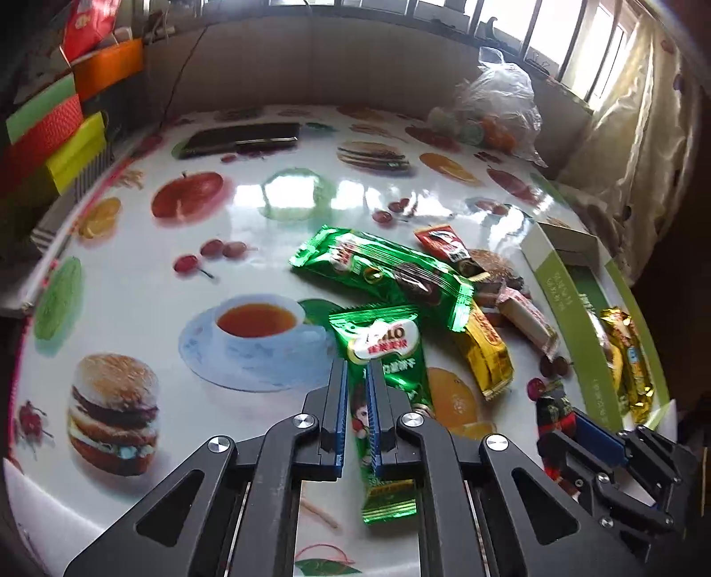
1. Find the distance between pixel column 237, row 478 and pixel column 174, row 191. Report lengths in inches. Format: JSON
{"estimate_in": 11.3}
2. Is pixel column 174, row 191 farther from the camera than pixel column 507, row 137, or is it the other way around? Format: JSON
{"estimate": "pixel column 507, row 137"}
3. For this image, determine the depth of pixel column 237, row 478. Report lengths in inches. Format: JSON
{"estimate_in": 2.5}
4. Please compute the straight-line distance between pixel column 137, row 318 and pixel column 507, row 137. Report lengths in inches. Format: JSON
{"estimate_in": 23.6}
